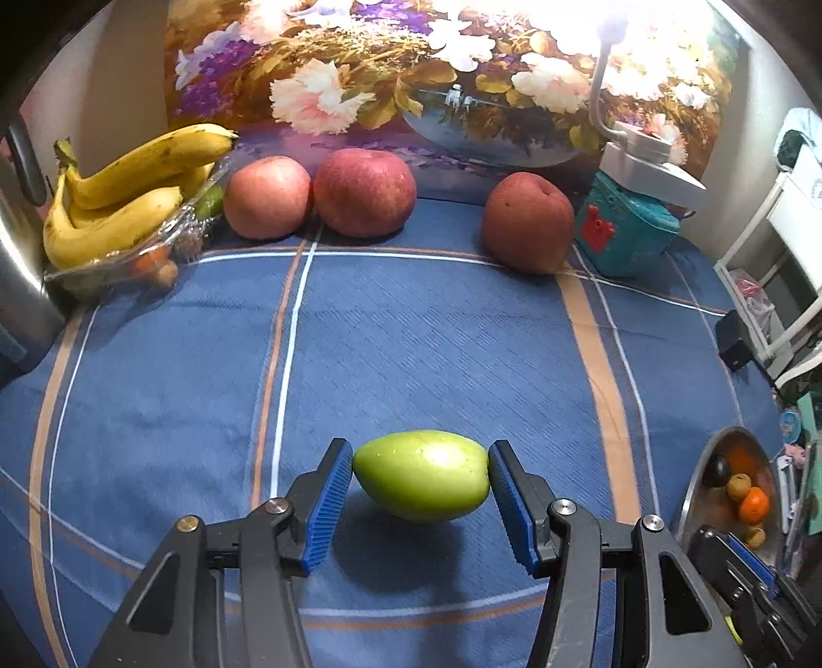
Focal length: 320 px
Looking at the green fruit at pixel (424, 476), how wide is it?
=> I'd estimate 4.6 centimetres.
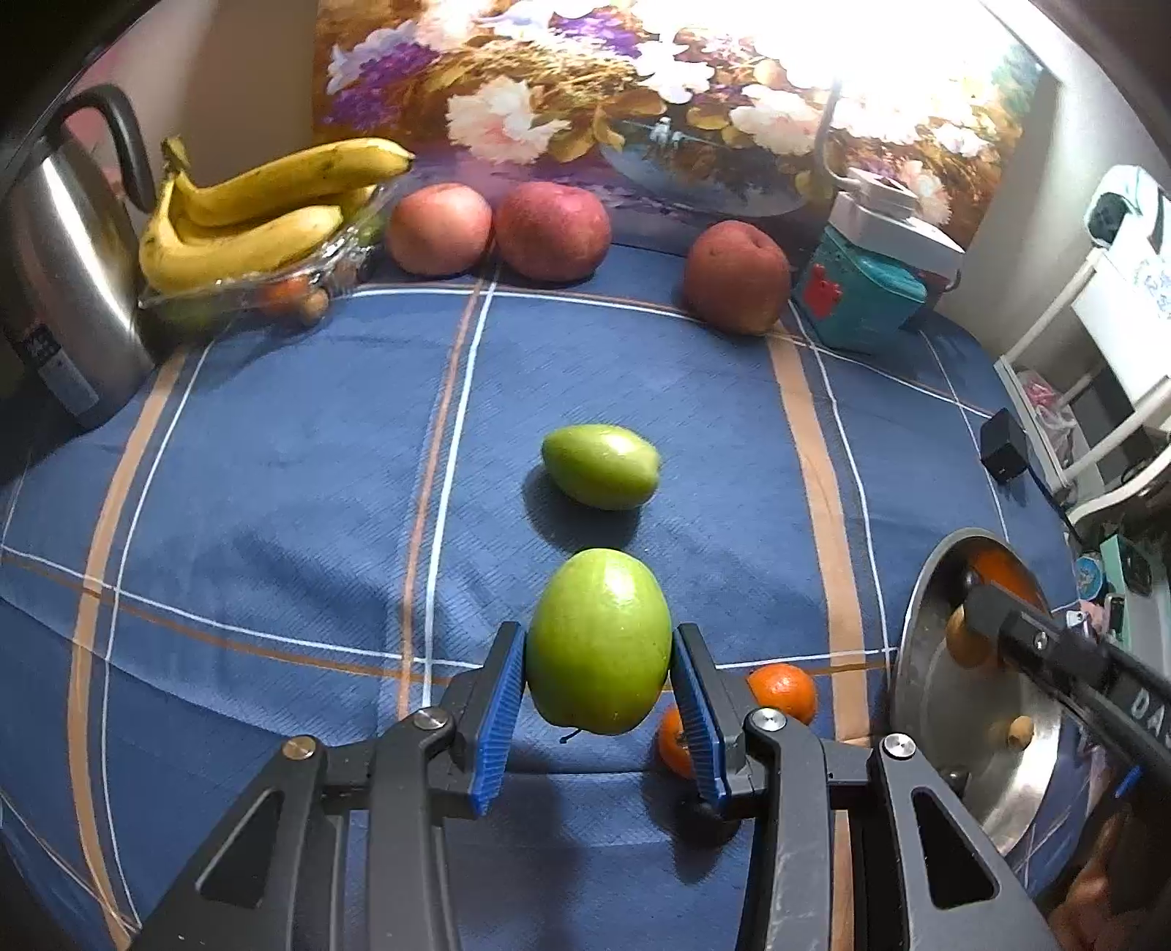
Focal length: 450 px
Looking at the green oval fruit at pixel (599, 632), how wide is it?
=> I'd estimate 3.6 centimetres.
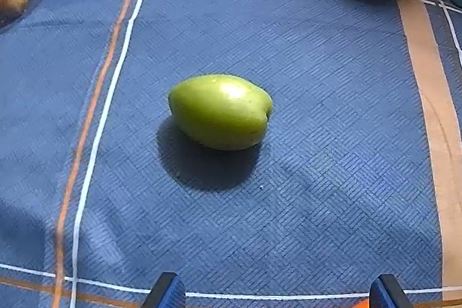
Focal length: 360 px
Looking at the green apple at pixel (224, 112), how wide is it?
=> I'd estimate 4.8 centimetres.
